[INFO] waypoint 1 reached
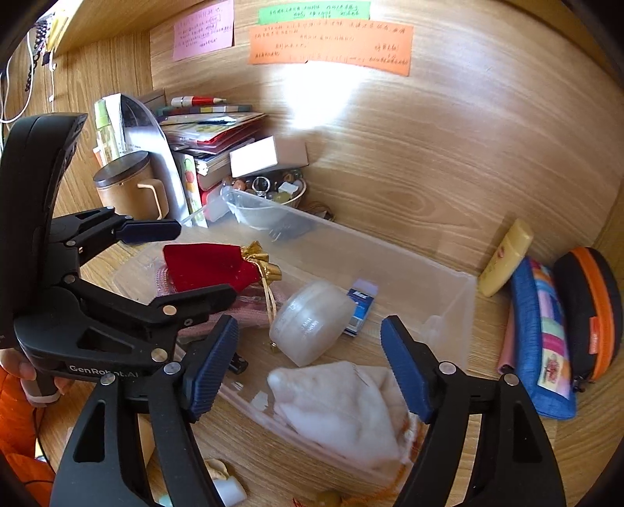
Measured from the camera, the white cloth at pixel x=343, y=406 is 8.6 cm away.
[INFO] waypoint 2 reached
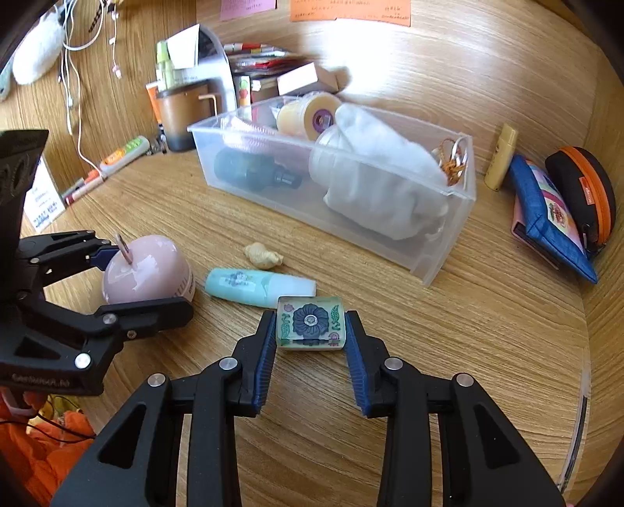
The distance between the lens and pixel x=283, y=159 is 16.5 cm.
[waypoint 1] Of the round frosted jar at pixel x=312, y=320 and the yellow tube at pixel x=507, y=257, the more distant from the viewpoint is the yellow tube.
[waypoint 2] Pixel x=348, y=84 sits 32.0 cm from the camera.
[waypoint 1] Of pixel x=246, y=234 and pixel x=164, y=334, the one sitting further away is pixel x=246, y=234.
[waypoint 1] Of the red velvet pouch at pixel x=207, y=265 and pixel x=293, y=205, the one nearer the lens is the red velvet pouch at pixel x=207, y=265.
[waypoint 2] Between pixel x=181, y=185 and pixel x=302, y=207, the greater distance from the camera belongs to pixel x=181, y=185.
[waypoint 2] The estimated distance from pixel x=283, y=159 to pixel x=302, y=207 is 4.2 cm.
